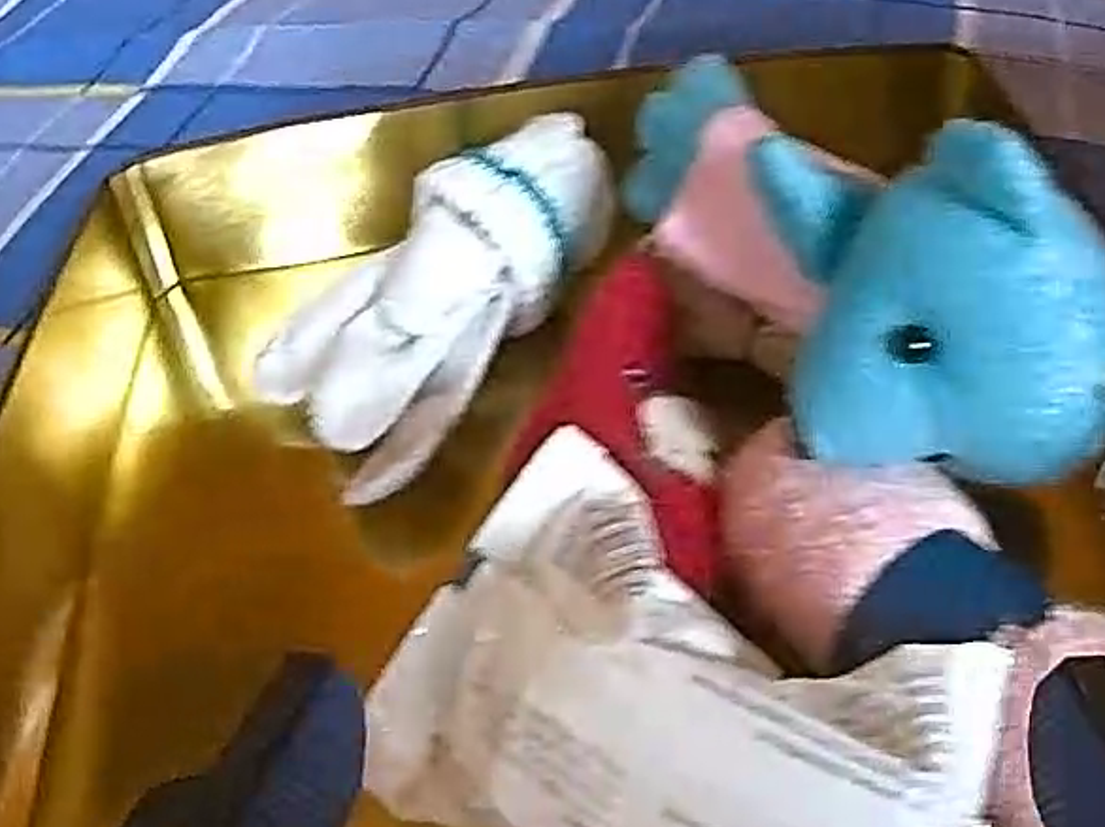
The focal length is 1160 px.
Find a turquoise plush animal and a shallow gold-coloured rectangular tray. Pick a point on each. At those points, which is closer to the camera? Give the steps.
Turquoise plush animal: pixel (958, 306), depth ≈ 22.3 cm
Shallow gold-coloured rectangular tray: pixel (161, 535), depth ≈ 28.6 cm
Depths: 22.3 < 28.6
Closer: turquoise plush animal
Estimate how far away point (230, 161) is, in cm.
34.1
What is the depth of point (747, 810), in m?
0.181
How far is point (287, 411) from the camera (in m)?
0.321
